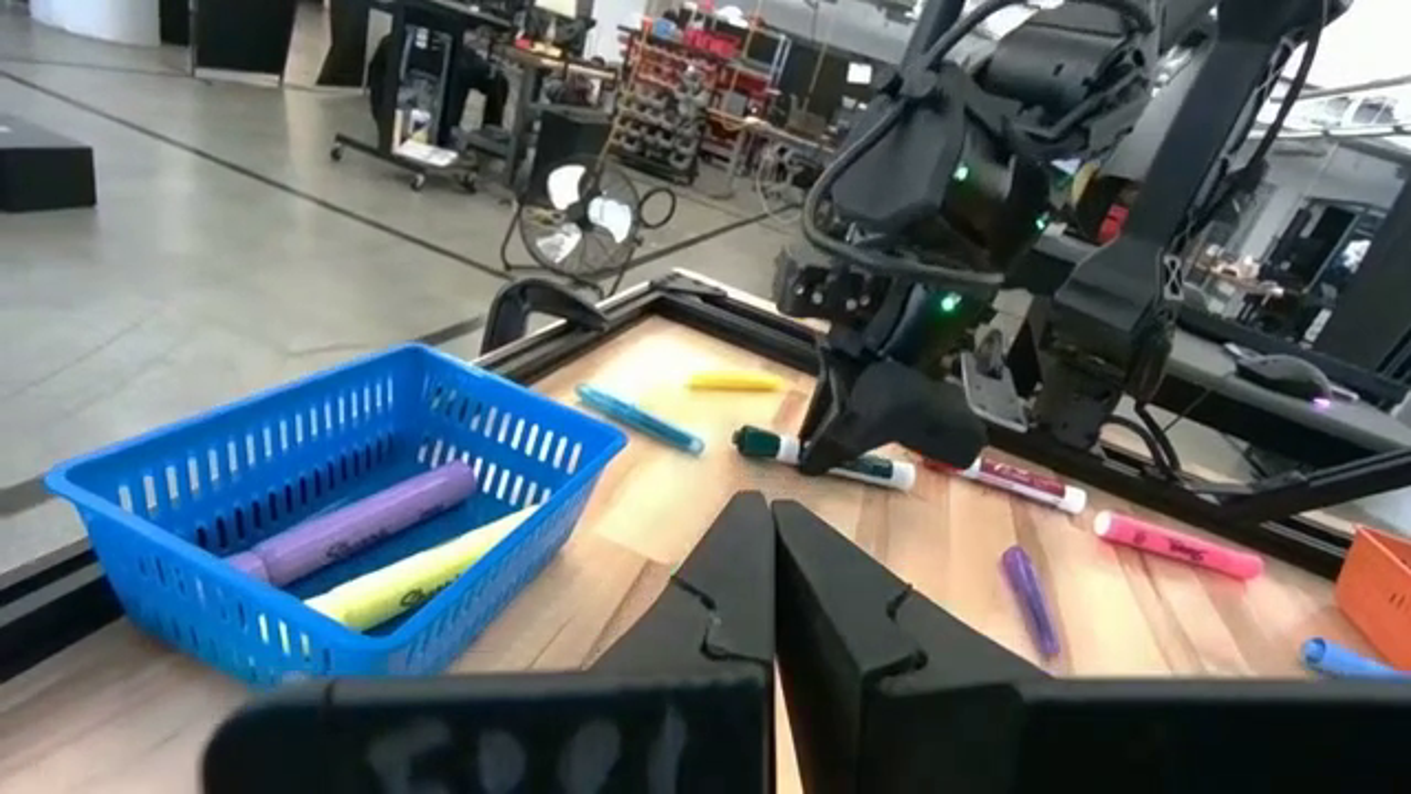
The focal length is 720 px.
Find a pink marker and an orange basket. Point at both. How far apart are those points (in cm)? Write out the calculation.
Pink marker: pixel (1125, 530), depth ~ 47.3 cm
Orange basket: pixel (1374, 581), depth ~ 45.7 cm
Offset across the image ~ 15.5 cm
Depth offset = 47.3 - 45.7 = 1.6 cm
Total distance = sqrt(offset across the image**2 + depth offset**2) = sqrt(15.5**2 + 1.6**2) = 15.6 cm
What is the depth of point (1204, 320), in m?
1.028
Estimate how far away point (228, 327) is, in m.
1.922
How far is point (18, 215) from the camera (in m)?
2.173
